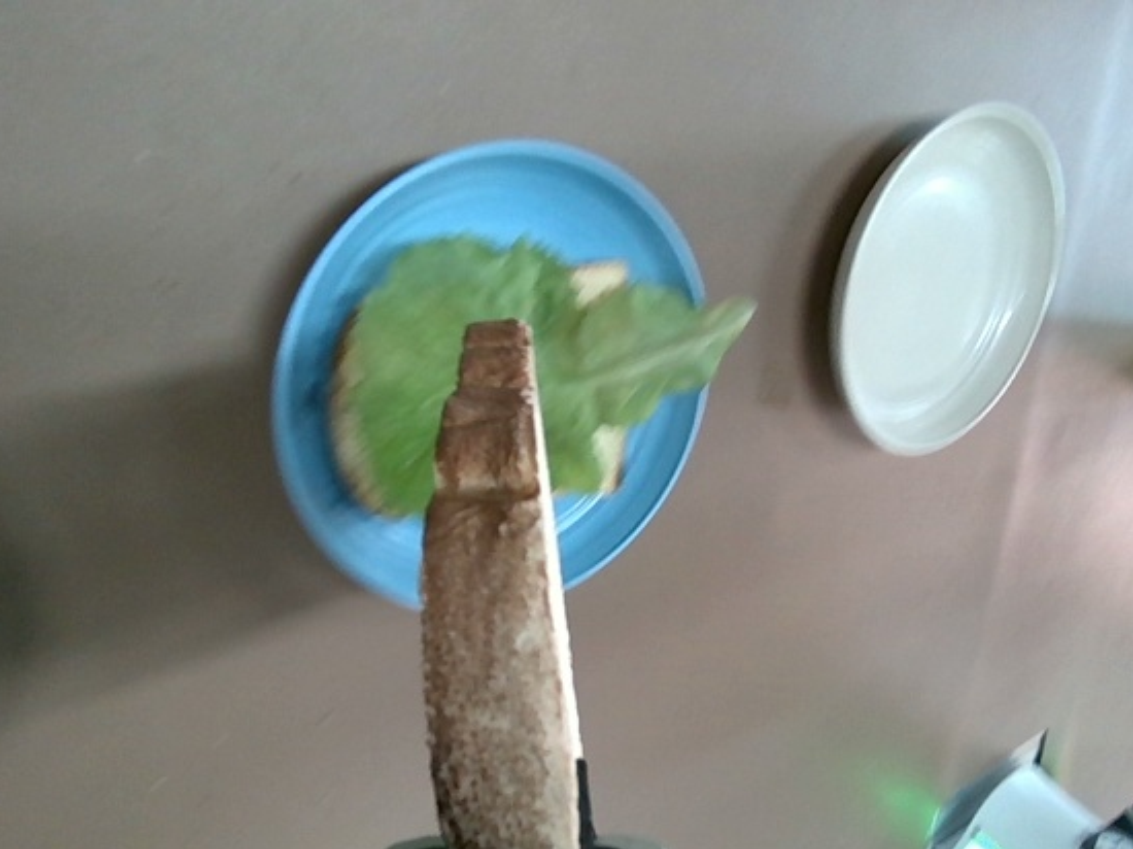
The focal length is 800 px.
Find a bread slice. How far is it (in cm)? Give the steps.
Position in the image: (499, 678)
Endpoints: (425, 662), (569, 648)
Size in the image = sqrt((569 - 425)**2 + (662 - 648)**2) = 145 px
Physical size ~ 1.9 cm
Depth = focal length * physical size / size in the image = 800 * 1.9 / 145 = 10.5 cm
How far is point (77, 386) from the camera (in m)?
0.272
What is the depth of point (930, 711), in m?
0.709
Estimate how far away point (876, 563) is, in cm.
58.0
